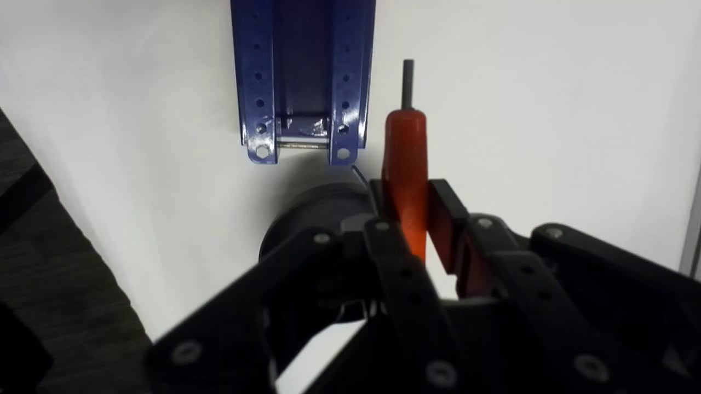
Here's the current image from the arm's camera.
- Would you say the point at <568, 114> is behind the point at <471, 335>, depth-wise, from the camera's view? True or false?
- true
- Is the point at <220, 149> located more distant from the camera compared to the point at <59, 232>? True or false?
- false
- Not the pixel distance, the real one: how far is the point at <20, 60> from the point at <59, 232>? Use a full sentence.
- Measured in 3D, the distance from the point at <20, 60> to the point at <59, 232> is 53.8in.
